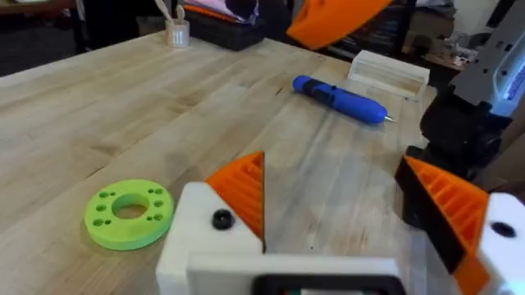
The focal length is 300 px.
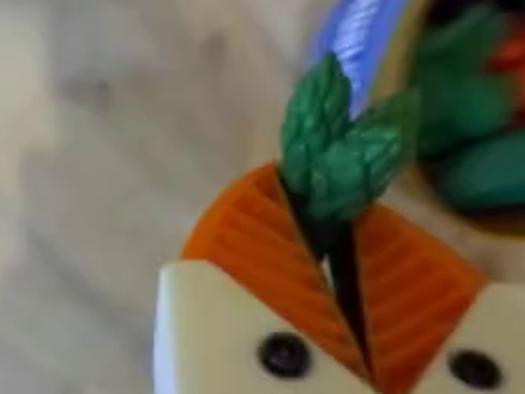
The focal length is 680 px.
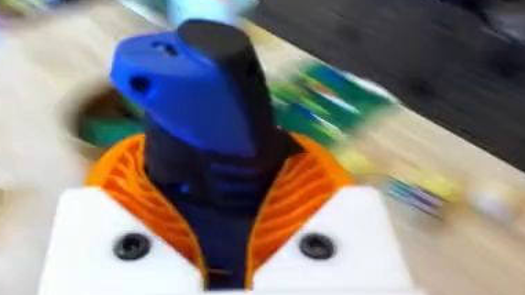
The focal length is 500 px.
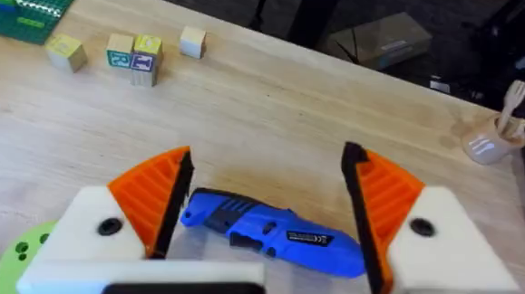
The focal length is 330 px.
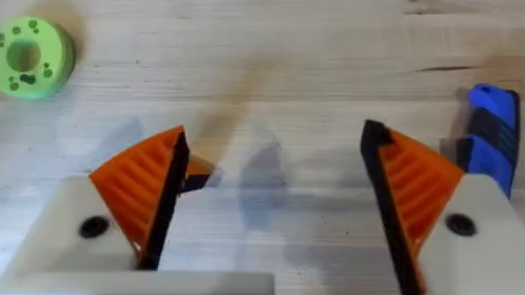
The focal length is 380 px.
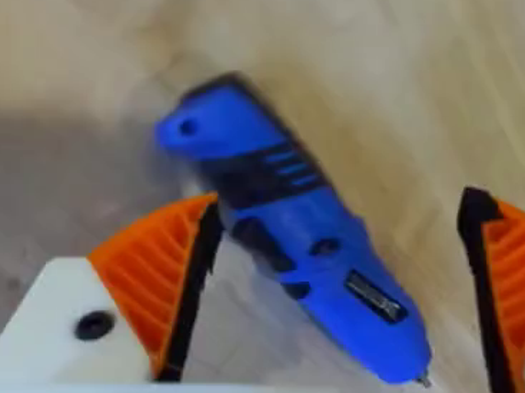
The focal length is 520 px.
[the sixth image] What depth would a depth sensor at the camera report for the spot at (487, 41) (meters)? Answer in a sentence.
The estimated depth of the spot at (487, 41) from the camera is 0.349 metres.
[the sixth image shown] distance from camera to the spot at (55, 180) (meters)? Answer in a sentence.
Seen from the camera, the spot at (55, 180) lies at a depth of 0.207 metres.
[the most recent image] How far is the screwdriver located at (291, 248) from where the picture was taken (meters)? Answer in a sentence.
The screwdriver located at (291, 248) appears at a camera distance of 0.227 metres.
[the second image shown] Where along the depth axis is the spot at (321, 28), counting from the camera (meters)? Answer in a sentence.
The estimated depth of the spot at (321, 28) from the camera is 0.352 metres.
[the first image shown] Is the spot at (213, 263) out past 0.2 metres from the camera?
nope
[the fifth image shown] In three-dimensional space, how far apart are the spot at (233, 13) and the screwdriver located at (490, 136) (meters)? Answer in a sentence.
The distance from the spot at (233, 13) to the screwdriver located at (490, 136) is 0.290 metres.
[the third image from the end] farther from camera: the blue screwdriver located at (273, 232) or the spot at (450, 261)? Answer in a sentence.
For the blue screwdriver located at (273, 232) versus the spot at (450, 261), the deeper object is the blue screwdriver located at (273, 232).
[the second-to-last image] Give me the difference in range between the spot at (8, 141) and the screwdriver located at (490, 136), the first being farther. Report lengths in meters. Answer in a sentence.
The camera's distance to the spot at (8, 141) is greater than its distance to the screwdriver located at (490, 136) by 0.068 metres.
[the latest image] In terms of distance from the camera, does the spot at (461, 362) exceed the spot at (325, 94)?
yep
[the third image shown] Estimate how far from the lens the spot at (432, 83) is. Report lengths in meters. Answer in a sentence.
The depth at the spot at (432, 83) is 2.113 metres.
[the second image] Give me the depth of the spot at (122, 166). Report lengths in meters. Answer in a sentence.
The distance from the camera to the spot at (122, 166) is 0.328 metres.
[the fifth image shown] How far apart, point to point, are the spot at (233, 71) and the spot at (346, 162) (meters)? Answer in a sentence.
As the crow flies, the spot at (233, 71) to the spot at (346, 162) is 0.154 metres.
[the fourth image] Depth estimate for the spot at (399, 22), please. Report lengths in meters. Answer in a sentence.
The range from the camera to the spot at (399, 22) is 1.856 metres.
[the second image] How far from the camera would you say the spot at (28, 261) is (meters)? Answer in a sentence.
From where the picture was taken, the spot at (28, 261) is about 0.319 metres away.
